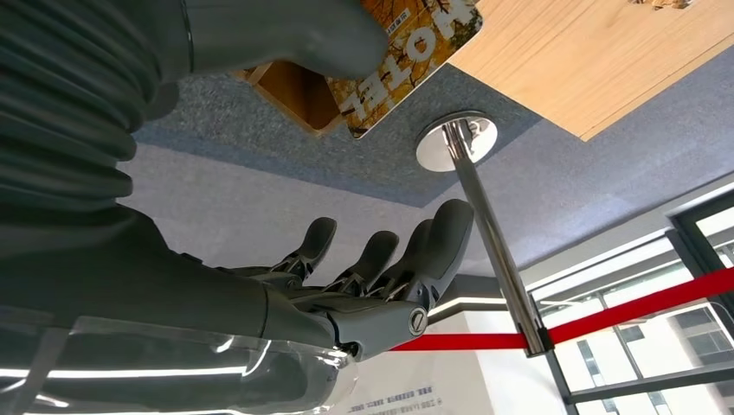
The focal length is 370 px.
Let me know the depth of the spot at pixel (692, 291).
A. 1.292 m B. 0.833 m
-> B
